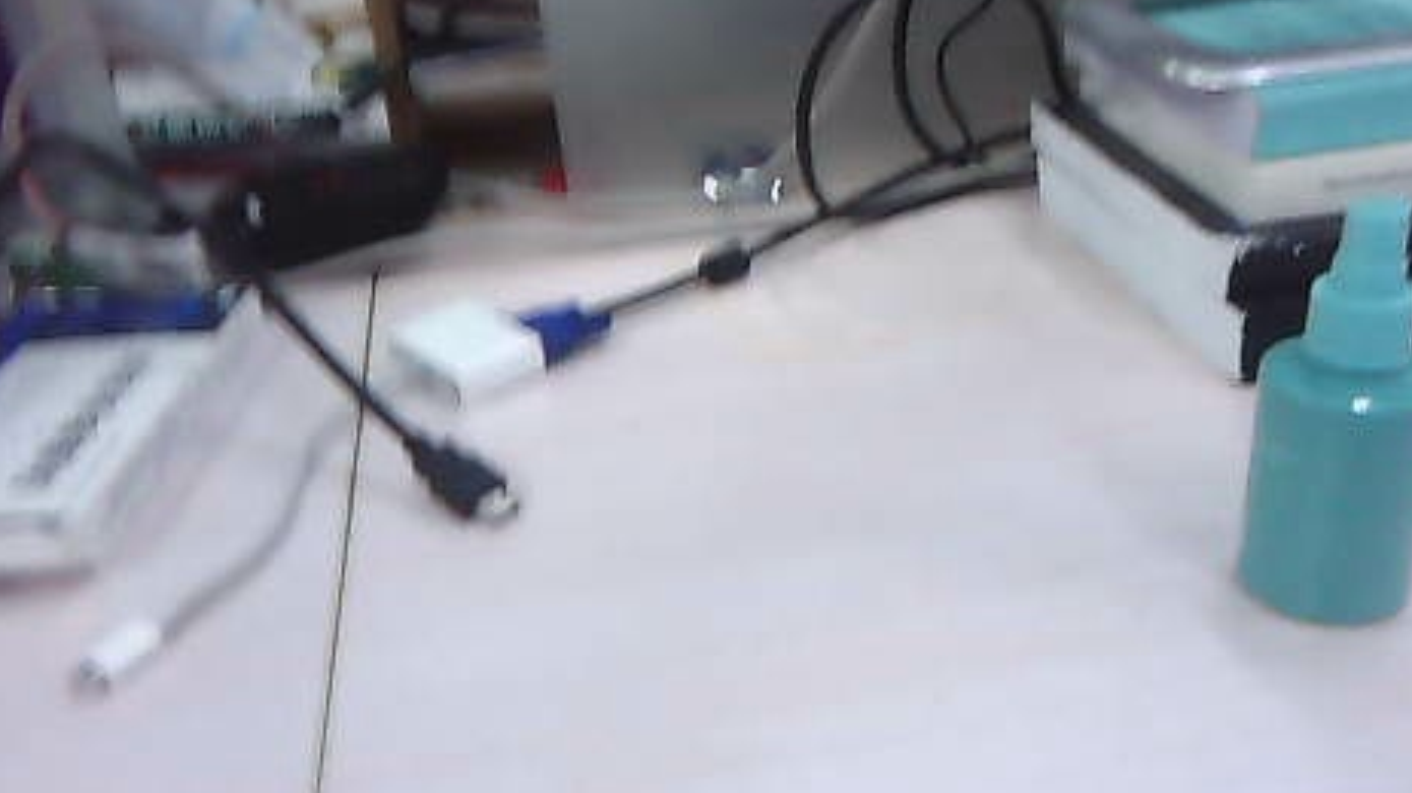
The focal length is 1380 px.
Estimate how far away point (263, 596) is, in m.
0.43
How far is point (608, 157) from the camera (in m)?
0.69
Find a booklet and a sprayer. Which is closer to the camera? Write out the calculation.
Booklet: at (35, 446), depth ≈ 47.3 cm
Sprayer: at (1343, 446), depth ≈ 36.1 cm
Compare the depths: 36.1 < 47.3
Closer to the camera: sprayer
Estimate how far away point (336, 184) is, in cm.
66.3
